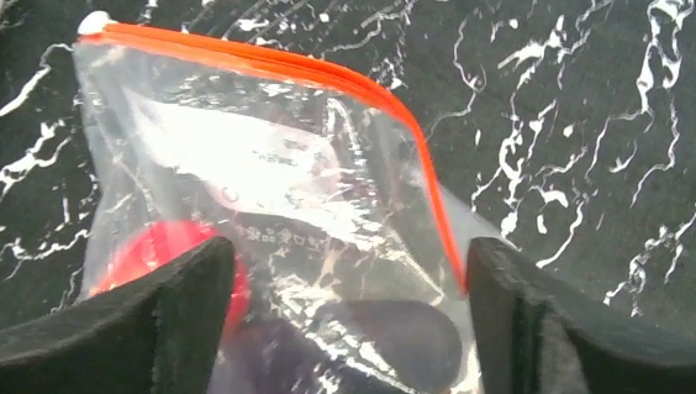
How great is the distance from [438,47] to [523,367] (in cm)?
29.8

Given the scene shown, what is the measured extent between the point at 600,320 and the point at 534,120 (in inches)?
10.97

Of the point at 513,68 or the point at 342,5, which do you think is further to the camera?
the point at 342,5

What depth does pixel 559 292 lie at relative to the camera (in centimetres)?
10.1

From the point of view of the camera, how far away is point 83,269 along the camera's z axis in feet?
1.086

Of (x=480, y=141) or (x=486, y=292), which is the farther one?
(x=480, y=141)

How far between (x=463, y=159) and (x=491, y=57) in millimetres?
81

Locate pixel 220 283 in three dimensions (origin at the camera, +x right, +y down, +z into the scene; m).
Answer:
(-0.034, 0.023, 0.147)

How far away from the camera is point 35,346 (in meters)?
0.077

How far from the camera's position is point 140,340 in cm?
9.6

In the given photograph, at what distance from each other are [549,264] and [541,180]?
5.3cm

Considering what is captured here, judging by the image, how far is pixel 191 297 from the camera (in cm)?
12.3

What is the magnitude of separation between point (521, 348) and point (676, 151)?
0.942 ft

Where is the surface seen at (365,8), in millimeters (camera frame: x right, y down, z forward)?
(13, -137, 384)

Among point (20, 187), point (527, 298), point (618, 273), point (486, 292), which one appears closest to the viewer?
point (527, 298)

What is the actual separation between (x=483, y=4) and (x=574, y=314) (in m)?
0.336

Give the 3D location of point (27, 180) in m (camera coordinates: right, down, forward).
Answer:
(-0.208, -0.011, 0.357)

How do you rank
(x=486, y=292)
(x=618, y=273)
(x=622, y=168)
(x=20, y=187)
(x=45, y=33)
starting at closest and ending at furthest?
(x=486, y=292) → (x=618, y=273) → (x=622, y=168) → (x=20, y=187) → (x=45, y=33)

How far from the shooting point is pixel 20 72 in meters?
0.388

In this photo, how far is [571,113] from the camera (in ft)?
1.123

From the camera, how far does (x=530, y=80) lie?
1.158 feet

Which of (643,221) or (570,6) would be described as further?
(570,6)

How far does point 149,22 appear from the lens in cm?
39.5
